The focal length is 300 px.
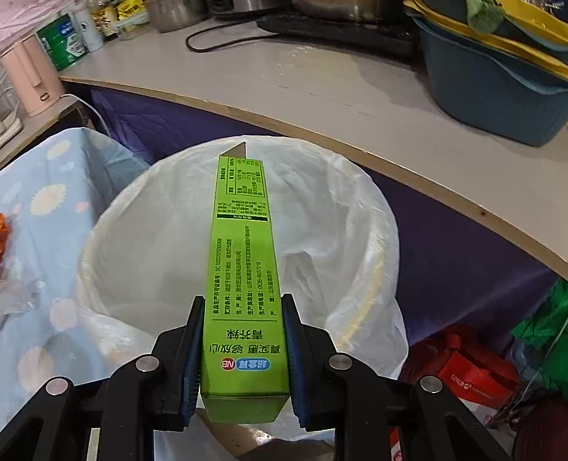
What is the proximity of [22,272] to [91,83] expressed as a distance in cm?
50.9

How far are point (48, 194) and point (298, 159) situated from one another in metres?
0.34

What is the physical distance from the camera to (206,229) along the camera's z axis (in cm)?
36.6

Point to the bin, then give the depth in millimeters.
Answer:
(350, 216), 236 millimeters

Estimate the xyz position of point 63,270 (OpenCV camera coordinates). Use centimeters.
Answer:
(-22.6, 4.3, 25.3)

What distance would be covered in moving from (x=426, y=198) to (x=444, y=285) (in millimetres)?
268

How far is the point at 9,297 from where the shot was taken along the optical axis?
8.65 inches

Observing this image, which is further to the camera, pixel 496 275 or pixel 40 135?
pixel 40 135

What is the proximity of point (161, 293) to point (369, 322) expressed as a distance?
0.24m

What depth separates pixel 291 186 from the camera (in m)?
0.32

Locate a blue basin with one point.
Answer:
(493,93)

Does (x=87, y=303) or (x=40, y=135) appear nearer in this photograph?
(x=87, y=303)

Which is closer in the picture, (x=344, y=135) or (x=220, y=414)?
(x=220, y=414)

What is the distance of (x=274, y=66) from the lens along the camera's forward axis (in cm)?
38.2

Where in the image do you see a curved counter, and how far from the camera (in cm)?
[390,117], 28.2 cm

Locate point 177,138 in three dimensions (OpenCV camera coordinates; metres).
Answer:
(-0.233, -0.207, 0.630)

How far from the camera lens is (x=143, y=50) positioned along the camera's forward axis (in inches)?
22.82

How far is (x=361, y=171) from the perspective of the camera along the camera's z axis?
24.6 cm

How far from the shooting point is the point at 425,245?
1.361ft

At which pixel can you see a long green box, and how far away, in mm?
(245,274), 117 mm

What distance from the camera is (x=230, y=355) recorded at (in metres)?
0.09
